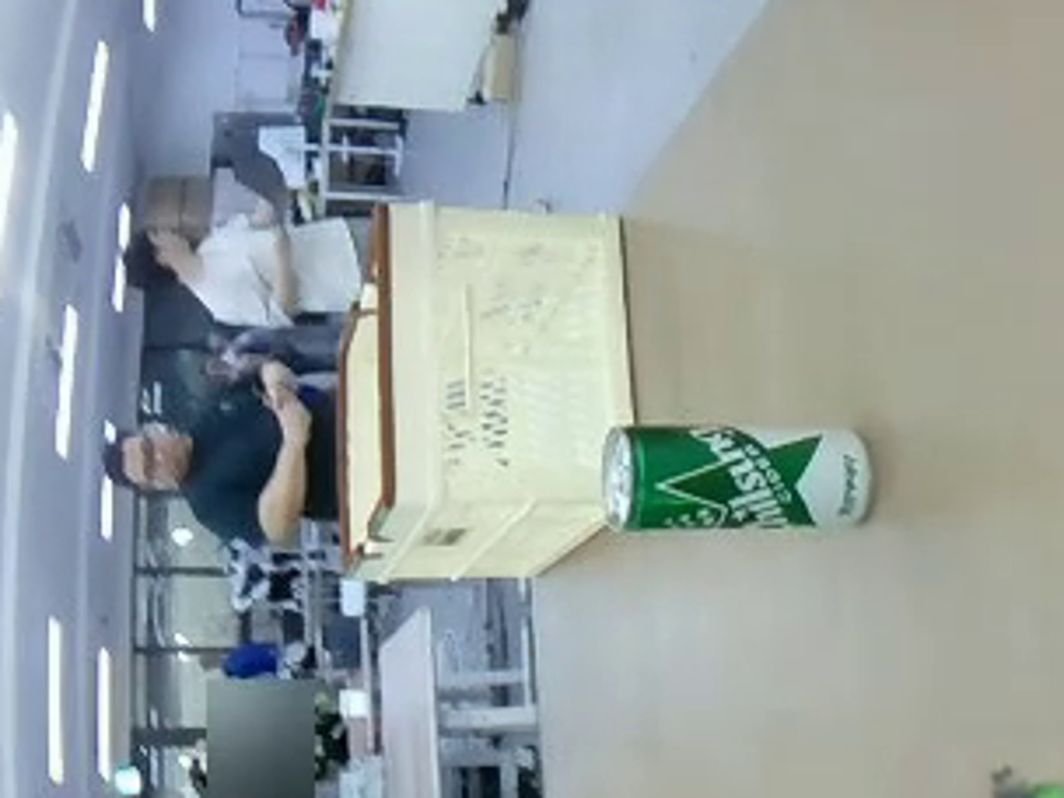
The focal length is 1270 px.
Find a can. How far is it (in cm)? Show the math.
Pixel: (670, 474)
Edge pixels: (736, 428), (736, 526)
Span in pixels = 526 - 428 = 98 px
Physical span ≈ 4.9 cm
Depth = focal length * physical span / span in pixels = 1270 * 4.9 / 98 = 63.5 cm
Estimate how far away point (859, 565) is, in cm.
67.0
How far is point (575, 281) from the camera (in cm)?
102.4
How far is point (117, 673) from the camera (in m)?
5.11
